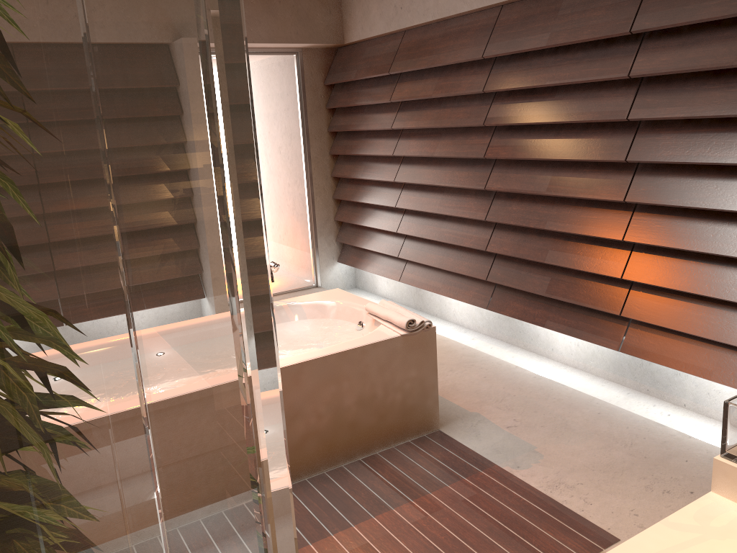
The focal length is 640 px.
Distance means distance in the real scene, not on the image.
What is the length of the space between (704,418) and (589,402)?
1.74ft

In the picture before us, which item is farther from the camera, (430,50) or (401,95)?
(401,95)

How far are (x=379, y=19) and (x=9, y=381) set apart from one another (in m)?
4.73

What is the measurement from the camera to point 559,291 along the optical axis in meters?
3.51

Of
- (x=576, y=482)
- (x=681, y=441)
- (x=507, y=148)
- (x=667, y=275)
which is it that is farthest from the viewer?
(x=507, y=148)

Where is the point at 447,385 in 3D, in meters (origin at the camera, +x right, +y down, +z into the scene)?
(0.42, 0.58, 3.42)

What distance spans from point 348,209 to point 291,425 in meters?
3.13

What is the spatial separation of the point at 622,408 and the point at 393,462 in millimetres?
1172

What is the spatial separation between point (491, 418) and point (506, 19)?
87.3 inches

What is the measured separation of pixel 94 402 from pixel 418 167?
4285 millimetres

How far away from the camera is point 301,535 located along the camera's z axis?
2250mm

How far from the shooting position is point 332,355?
257 centimetres

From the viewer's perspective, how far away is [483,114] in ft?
12.4

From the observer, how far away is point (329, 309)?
3.33 meters

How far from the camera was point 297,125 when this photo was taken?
5.29 metres

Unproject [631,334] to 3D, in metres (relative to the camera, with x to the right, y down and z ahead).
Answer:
(1.31, 0.29, 3.19)

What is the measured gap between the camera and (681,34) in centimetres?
274

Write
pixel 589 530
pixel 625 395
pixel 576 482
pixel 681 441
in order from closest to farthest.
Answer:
pixel 589 530, pixel 576 482, pixel 681 441, pixel 625 395

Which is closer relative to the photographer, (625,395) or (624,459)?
(624,459)

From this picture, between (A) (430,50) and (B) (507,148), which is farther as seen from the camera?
(A) (430,50)

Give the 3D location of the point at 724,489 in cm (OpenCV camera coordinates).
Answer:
(73, 44, 131)

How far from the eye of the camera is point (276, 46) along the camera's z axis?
4.96 meters

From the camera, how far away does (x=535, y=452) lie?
2.70 metres
